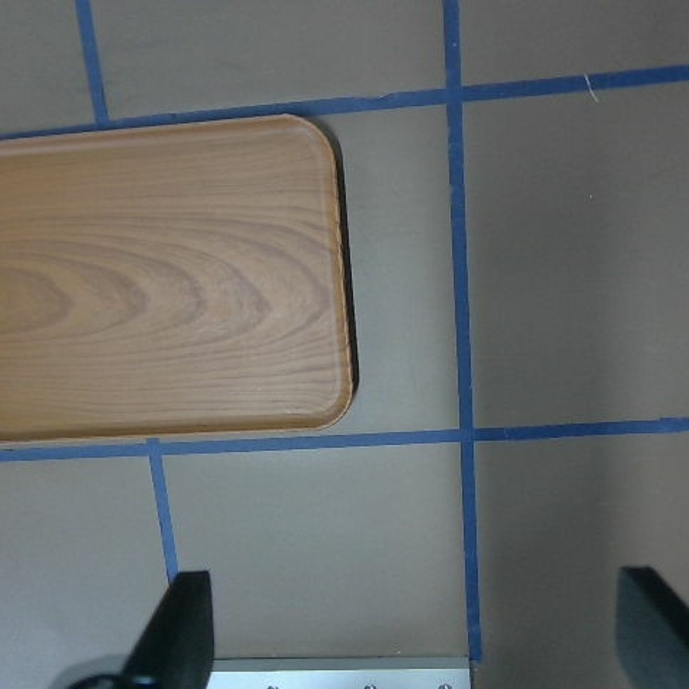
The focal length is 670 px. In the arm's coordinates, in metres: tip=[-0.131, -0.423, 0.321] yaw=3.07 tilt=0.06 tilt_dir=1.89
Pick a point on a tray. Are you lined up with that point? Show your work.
Tray: at (132, 280)
Spot straight below the gripper: (368, 352)
Gap right in the image ≈ -0.163 m
Gap up in the image ≈ 0.056 m
Image right, in the arm's axes = (cos(yaw), sin(yaw)) = (cos(3.07), sin(3.07)) = (-0.997, 0.072)
Image up, in the arm's axes = (-sin(yaw), cos(yaw)) = (-0.072, -0.997)
Move = gap right × image right + gap up × image up = -0.163 × (-0.997, 0.072) + 0.056 × (-0.072, -0.997) = (0.158, -0.068) m
Goal = tip + move = (-0.131, -0.423) + (0.158, -0.068) = (0.027, -0.491) m
Distance to move = √(0.158² + (-0.068)²) = 0.172 m
Lined up (within 0.02 m)? 0.172 ≥ 0.02, so no
